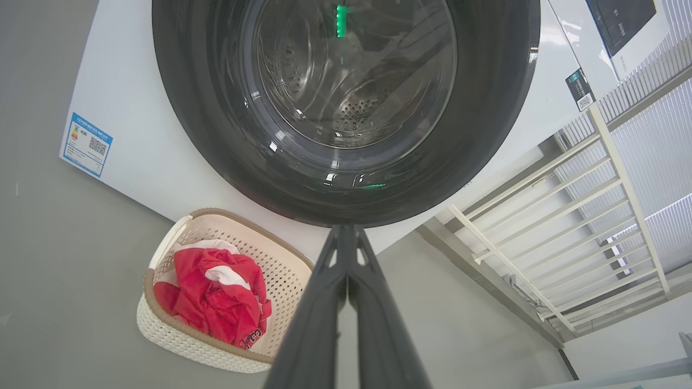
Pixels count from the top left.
which one is more distant point 123,67 or point 492,286
Reply in plain English.
Ranking point 123,67 and point 492,286 by depth, the farther comes out as point 492,286.
How far away does point 135,223 sit from the point where this was shot? Reply in plain English.
Point 135,223 sits 20.7 in from the camera.
Given point 557,307 and point 130,54, return the one closer to the camera. Reply in plain English.
Comparing how far point 557,307 and point 130,54 are from the camera, the nearer is point 130,54.
how far away is point 241,59 from point 123,67
Reply in plain English.
The segment joining point 123,67 and point 241,59 has a length of 6.9 in.
Tell me the distance between the camera and point 359,26. Reply in plain English.
Point 359,26 appears at a camera distance of 15.0 in.
So how far away from us is point 241,59 in this picture? Reply in plain English.
Relative to the camera, point 241,59 sits at a depth of 15.1 in.
